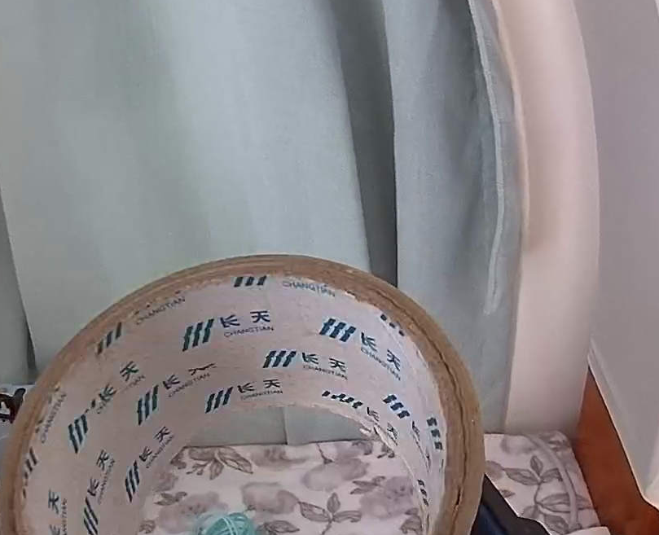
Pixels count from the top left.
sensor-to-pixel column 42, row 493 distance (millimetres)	74
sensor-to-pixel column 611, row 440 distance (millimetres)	370
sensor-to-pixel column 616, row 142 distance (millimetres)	332
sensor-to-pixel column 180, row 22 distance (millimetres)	349
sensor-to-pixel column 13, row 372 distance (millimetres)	468
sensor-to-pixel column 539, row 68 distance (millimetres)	392
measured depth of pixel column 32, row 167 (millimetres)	369
